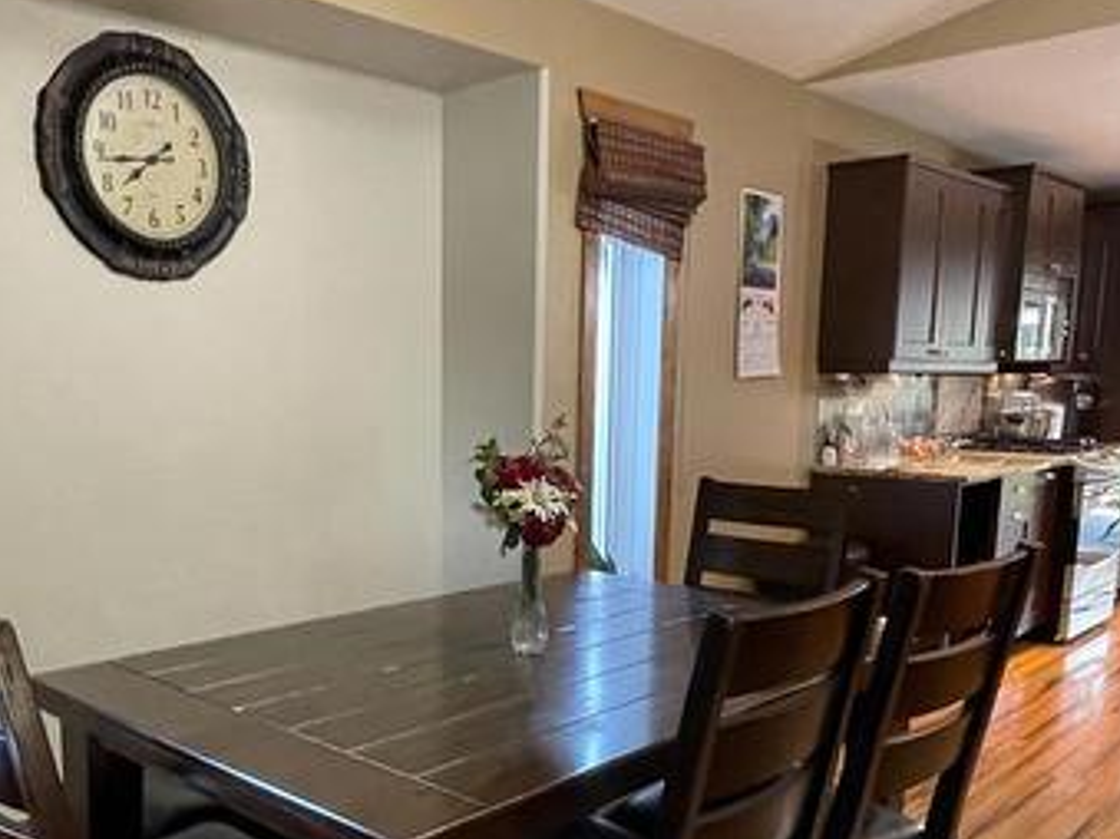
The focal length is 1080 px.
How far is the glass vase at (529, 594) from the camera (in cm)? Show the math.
Endpoints: (529, 546), (529, 655)
Real span: about 21.0 cm
Apparent span = 655 - 546 = 109 px
Depth = focal length * real span / apparent span = 1080 * 21.0 / 109 = 208.1 cm
